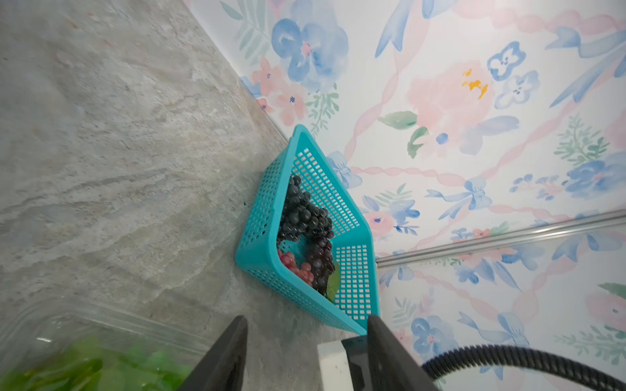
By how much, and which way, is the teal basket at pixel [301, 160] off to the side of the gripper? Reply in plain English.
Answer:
To line the gripper up with the teal basket at pixel [301, 160], it needs to move 1.4 centimetres left.
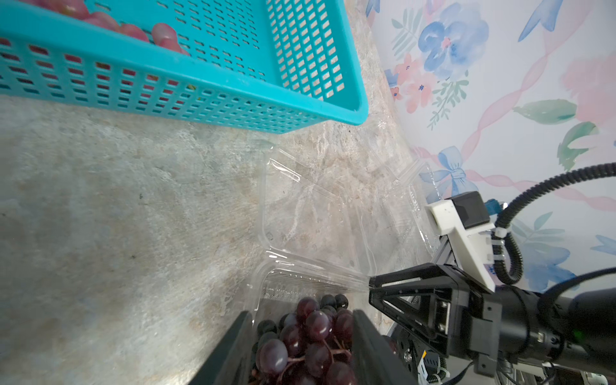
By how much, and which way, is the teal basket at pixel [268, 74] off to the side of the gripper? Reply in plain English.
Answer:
To line the gripper up with the teal basket at pixel [268, 74], it needs to move 4.6 centimetres left.
